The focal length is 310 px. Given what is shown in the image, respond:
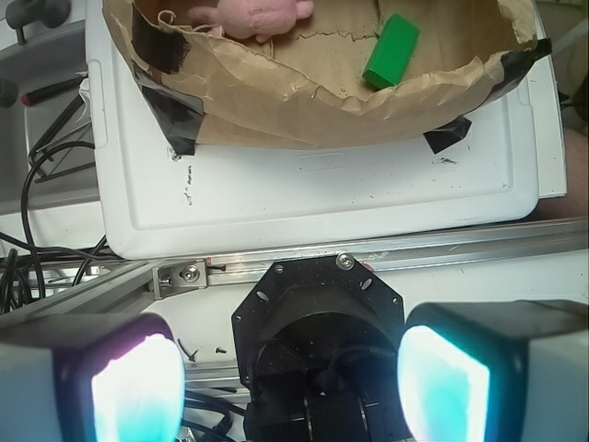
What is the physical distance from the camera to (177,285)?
0.901ft

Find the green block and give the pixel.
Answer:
[391, 51]

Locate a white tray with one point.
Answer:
(313, 197)

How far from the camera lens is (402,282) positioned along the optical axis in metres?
0.28

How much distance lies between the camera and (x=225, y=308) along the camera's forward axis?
28.6 cm

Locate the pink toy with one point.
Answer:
(264, 16)
